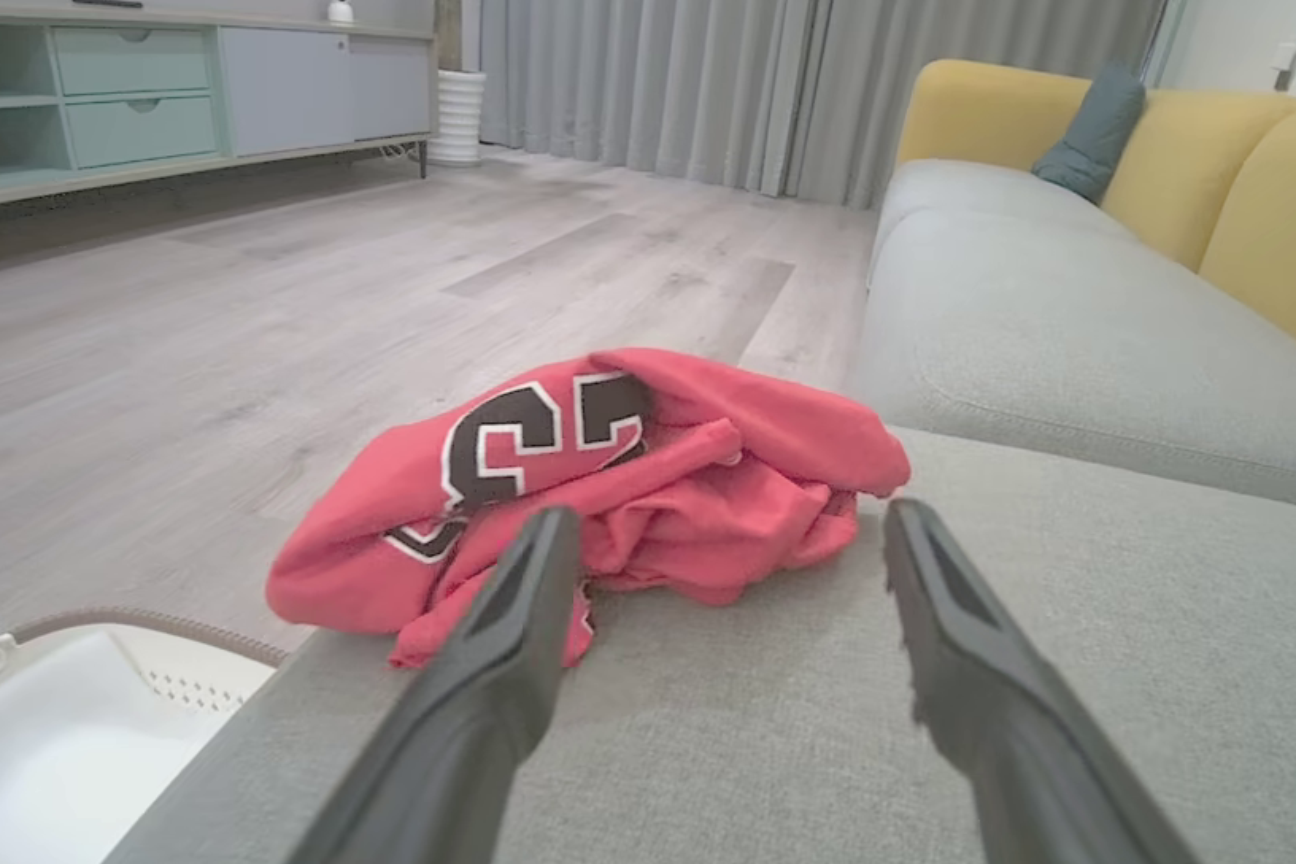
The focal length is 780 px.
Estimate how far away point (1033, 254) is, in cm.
119.2
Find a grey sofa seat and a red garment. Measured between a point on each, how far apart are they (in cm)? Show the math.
Grey sofa seat: at (1053, 343), depth: about 78.4 cm
Red garment: at (707, 459), depth: about 28.7 cm
Gap across the image: about 35.9 cm
Depth gap = 78.4 - 28.7 = 49.7 cm
Distance = sqrt(gap across the image^2 + depth gap^2) = sqrt(35.9^2 + 49.7^2) = 61.3 cm
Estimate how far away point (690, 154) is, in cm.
380.1
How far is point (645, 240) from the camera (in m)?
2.528
